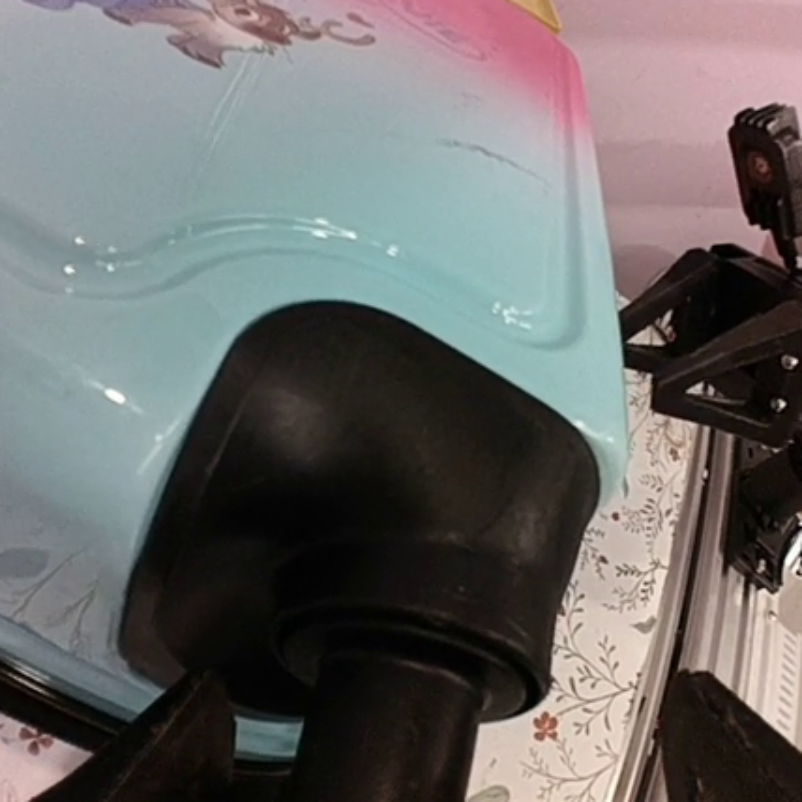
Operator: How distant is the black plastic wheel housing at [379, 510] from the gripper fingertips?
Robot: 3.7 centimeters.
